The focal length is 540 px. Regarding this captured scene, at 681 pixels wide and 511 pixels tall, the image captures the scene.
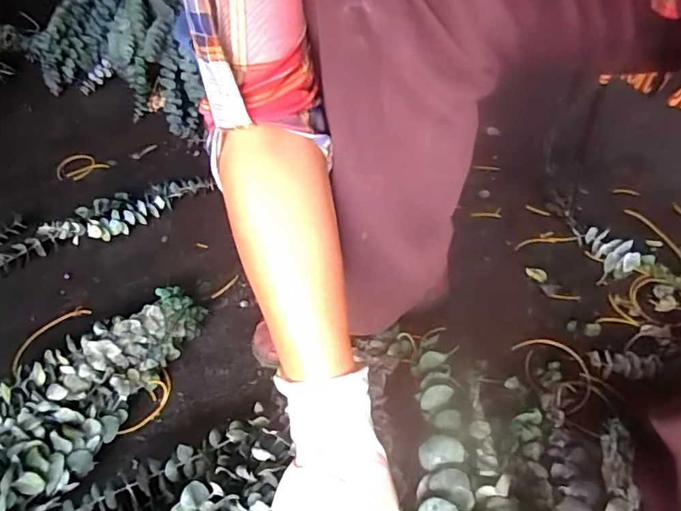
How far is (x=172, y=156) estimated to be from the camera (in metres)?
0.895

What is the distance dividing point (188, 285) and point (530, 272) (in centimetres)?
41.0

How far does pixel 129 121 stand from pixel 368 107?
758 mm

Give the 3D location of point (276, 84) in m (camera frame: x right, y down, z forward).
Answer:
(-0.035, -0.093, 0.293)

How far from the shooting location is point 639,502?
389 millimetres

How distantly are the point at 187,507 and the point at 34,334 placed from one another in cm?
34.4

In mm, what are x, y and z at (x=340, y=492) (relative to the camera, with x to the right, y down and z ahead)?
(0, 156, 347)

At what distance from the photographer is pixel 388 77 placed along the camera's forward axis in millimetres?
302

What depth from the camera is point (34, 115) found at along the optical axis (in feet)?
3.318

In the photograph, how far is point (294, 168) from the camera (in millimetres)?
329

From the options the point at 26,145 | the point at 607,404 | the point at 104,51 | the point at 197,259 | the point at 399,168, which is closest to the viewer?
the point at 399,168

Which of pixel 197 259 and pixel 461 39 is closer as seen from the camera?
pixel 461 39

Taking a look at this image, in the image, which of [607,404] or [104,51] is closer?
[607,404]

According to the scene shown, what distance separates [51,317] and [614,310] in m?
0.655

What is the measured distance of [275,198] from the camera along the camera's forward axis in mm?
325

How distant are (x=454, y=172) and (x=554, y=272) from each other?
1.001ft

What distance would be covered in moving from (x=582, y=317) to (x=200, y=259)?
0.458 meters

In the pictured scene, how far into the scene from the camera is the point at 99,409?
487mm

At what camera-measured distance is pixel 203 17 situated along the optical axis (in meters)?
0.259

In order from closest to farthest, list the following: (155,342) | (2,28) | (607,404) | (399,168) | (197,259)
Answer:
(399,168) < (607,404) < (155,342) < (197,259) < (2,28)

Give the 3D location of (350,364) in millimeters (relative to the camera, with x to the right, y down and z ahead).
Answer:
(7, 71, 348)

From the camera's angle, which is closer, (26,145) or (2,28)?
(26,145)

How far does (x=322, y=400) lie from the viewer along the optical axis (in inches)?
13.57
